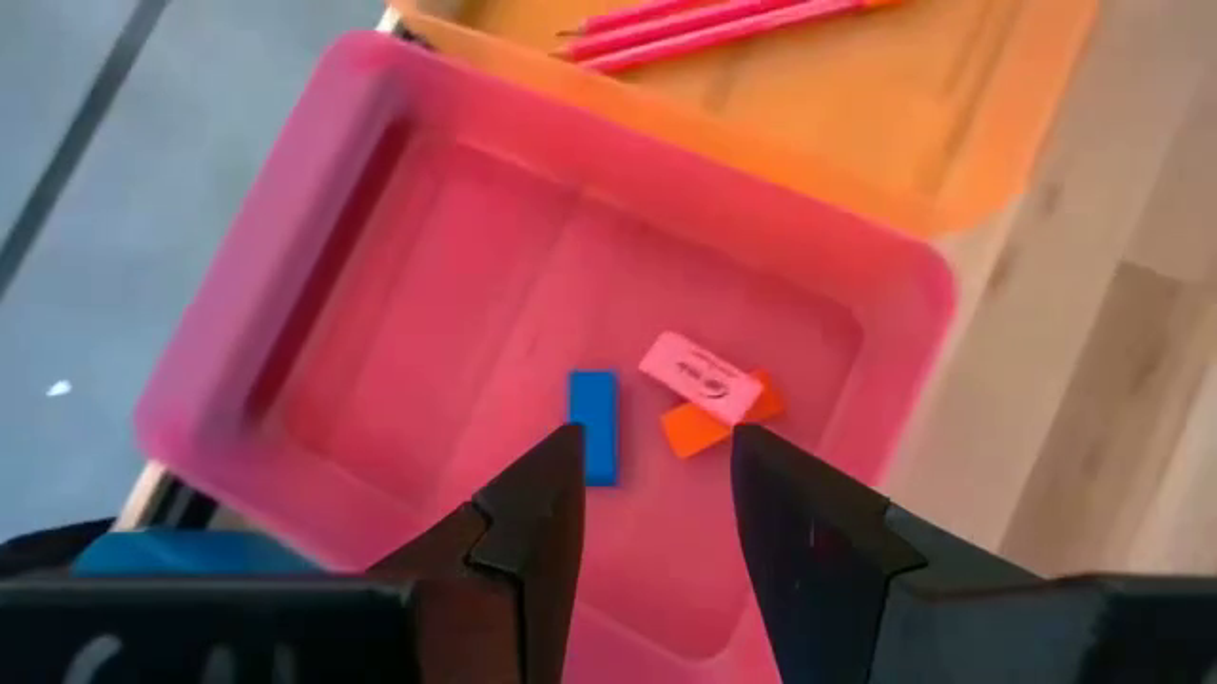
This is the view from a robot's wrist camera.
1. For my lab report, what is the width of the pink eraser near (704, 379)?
approx. 2.1 centimeters
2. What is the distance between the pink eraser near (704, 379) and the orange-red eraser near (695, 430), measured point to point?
approx. 2.2 centimeters
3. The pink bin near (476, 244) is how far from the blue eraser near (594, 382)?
approx. 9.0 centimeters
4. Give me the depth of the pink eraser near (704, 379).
approx. 25.4 centimeters
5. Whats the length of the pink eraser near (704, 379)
approx. 4.7 centimeters
